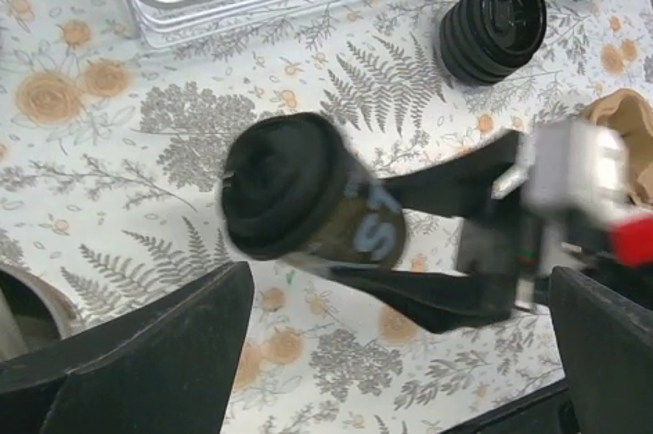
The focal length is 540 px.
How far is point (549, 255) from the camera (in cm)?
28.0
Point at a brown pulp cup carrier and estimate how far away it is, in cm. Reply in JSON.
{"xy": [624, 111], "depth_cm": 59.7}
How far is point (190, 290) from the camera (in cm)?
11.8
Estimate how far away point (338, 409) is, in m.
0.452
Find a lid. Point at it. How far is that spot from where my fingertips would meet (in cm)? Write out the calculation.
Where the fingertips would meet: pixel (397, 279), depth ≈ 14.9 cm
Lid: pixel (285, 170), depth ≈ 26.0 cm
Ahead = object depth - fingertip depth = 26.0 - 14.9 = 11.1 cm
Right of the fingertips ≈ -5.5 cm
Down from the fingertips ≈ -3.9 cm
Distance = √(ahead² + right² + down²) = √(11.1² + (-5.5)² + (-3.9)²) = 13.0 cm
